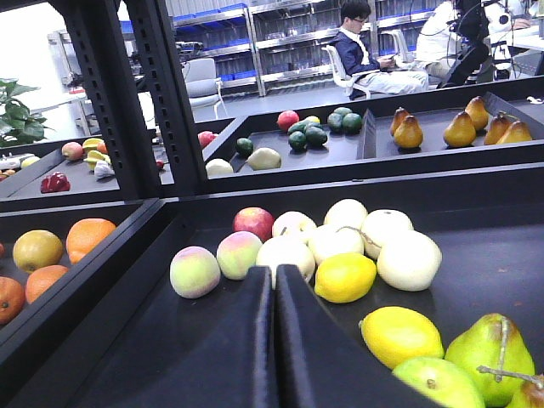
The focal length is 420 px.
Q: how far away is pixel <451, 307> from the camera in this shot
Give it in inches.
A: 20.9 inches
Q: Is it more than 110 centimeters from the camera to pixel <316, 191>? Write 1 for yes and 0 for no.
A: 0
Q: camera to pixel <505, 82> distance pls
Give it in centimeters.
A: 141.2 centimeters
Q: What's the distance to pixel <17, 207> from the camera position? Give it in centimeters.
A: 108.1 centimeters
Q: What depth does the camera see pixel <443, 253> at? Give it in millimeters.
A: 646 millimeters
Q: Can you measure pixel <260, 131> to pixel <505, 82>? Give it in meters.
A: 0.855 meters
